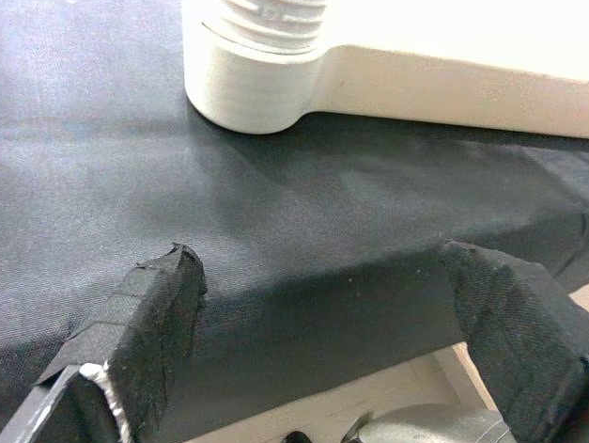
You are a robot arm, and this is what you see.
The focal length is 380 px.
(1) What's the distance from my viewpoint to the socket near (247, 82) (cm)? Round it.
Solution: approx. 13 cm
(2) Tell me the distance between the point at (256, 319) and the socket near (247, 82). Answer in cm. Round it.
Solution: approx. 8 cm
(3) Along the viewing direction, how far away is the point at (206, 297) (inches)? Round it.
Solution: approx. 5 in
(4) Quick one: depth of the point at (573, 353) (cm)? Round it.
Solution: approx. 6 cm
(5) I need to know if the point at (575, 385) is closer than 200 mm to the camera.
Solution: yes
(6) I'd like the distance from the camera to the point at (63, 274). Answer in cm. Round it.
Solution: approx. 11 cm
